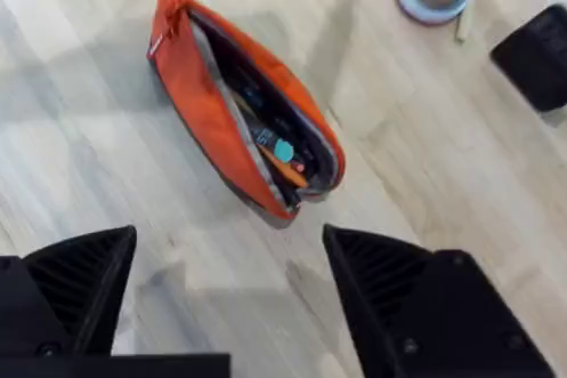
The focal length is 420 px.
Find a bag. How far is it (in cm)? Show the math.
Pixel: (258, 107)
Edges: (192, 133), (284, 66)
Span in the image = √((284 - 192)² + (133 - 66)²) = 114 px
Real span ≈ 9.9 cm
Depth = focal length · real span / span in the image = 420 · 9.9 / 114 = 36.5 cm
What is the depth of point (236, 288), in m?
0.41
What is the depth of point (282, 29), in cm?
44.3
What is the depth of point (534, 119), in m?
0.45
